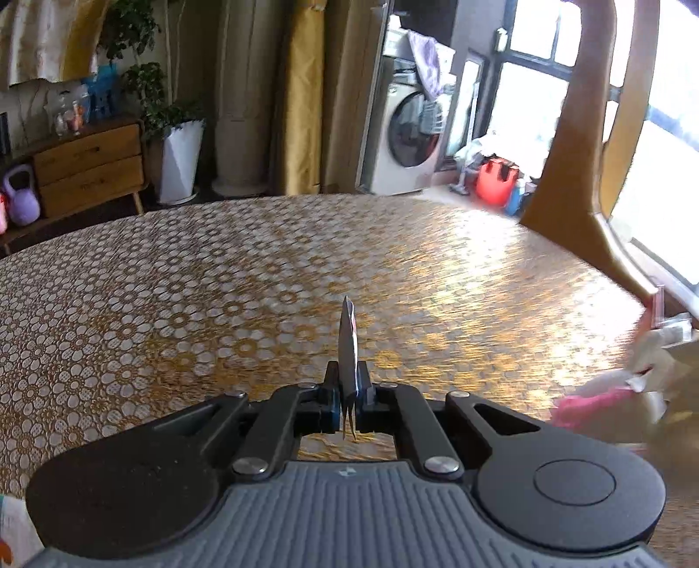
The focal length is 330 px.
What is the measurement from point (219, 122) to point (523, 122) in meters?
2.153

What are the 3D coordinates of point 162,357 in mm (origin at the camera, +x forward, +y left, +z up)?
(209, 135, -49)

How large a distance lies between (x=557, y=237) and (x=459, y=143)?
71.28 inches

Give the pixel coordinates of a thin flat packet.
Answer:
[348,345]

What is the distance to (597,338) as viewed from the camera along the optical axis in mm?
291

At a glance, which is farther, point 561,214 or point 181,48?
point 181,48

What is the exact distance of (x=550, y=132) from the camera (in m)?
1.864

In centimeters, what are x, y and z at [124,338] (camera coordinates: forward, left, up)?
(21.3, 17.6, -3.8)

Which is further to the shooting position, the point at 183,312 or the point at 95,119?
the point at 95,119

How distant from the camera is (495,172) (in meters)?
1.989

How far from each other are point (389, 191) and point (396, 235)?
1.460 meters

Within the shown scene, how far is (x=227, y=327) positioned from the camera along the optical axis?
242 mm

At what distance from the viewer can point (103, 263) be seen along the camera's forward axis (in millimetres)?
278

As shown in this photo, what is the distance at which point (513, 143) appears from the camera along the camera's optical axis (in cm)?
213.3

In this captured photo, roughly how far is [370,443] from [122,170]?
1.429 m

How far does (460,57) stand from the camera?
1.606 meters

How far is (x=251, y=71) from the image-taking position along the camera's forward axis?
3.728ft

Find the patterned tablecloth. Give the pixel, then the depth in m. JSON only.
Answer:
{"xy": [197, 305], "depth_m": 0.256}

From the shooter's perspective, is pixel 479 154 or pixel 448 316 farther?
pixel 479 154
